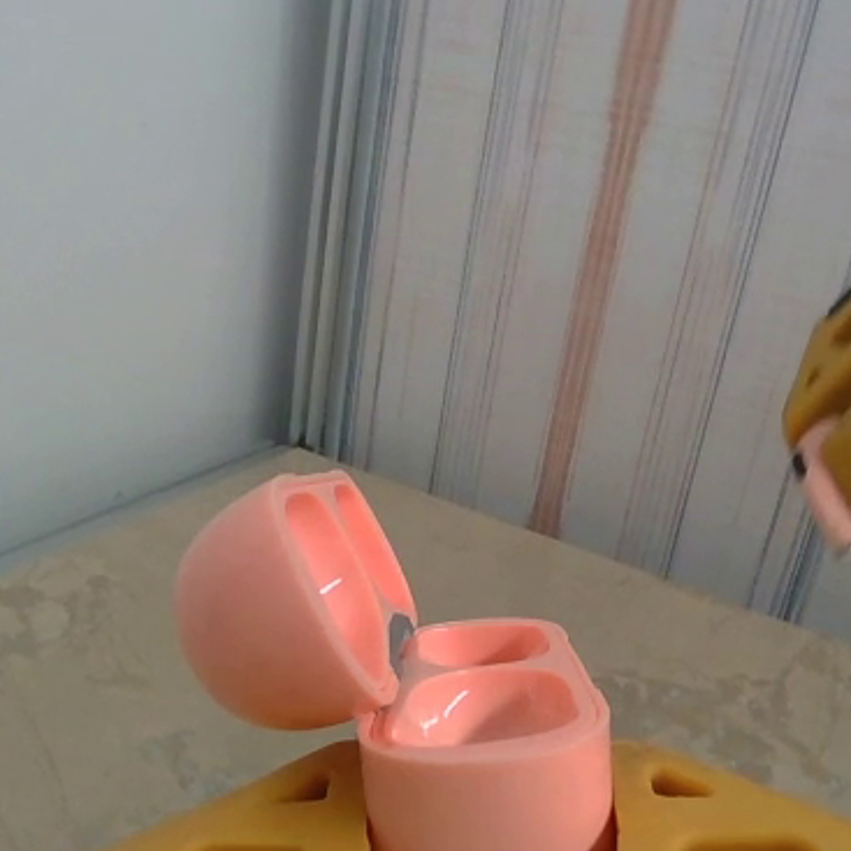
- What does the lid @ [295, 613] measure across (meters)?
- 0.02 meters
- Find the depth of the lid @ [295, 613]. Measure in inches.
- 3 inches
